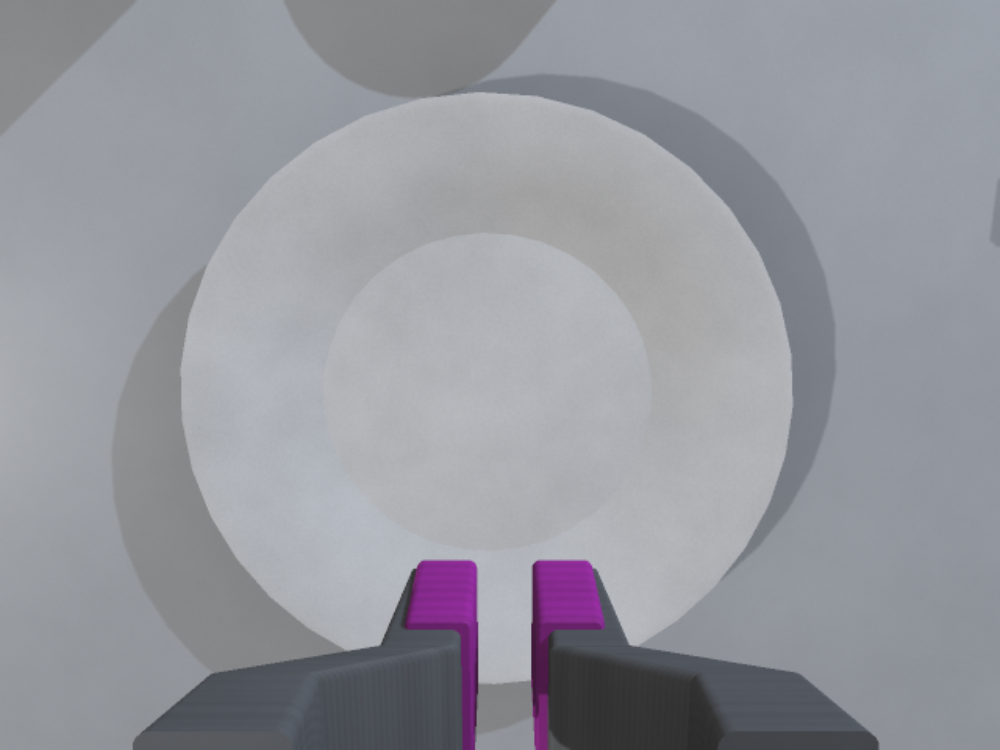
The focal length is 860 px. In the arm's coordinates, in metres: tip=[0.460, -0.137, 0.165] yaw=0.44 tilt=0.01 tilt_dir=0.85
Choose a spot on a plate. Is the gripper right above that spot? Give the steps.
Plate: at (485, 371)
Spot straight below the gripper: (501, 373)
Error right in the image ≈ -0.005 m
Error up in the image ≈ 0.001 m
Image right, in the arm's axes = (cos(yaw), sin(yaw)) = (cos(0.44), sin(0.44)) = (0.905, 0.426)
Image up, in the arm's axes = (-sin(yaw), cos(yaw)) = (-0.426, 0.905)
Move = error right · image right + error up · image up = -0.005 · (0.905, 0.426) + 0.001 · (-0.426, 0.905) = (-0.005, -0.001) m
Goal = tip + move = (0.460, -0.137) + (-0.005, -0.001) = (0.455, -0.138) m
Distance to move = √((-0.005)² + (-0.001)²) = 0.005 m
Lined up (within 0.02 m)? 0.005 < 0.02, so yes
